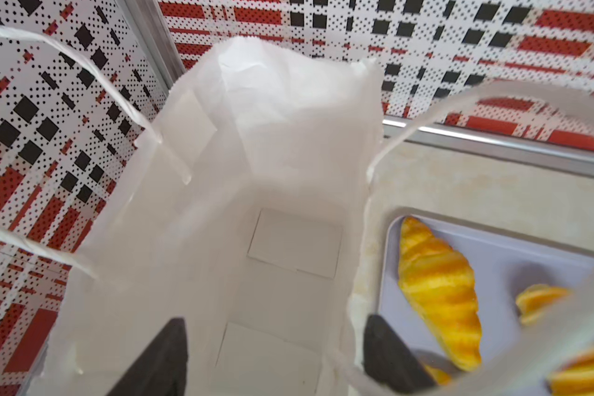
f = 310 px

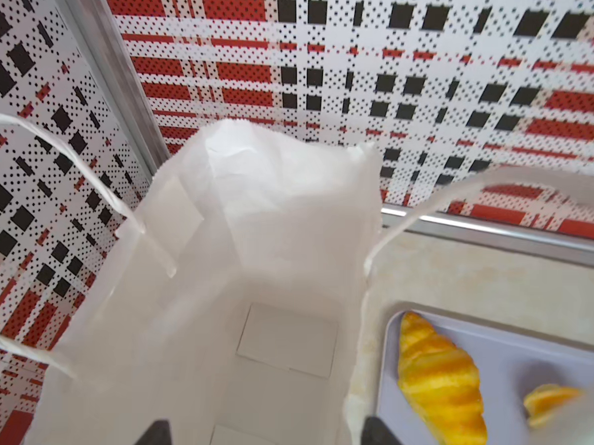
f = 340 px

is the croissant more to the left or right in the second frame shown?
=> right
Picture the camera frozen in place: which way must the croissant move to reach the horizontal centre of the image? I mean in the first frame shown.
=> left
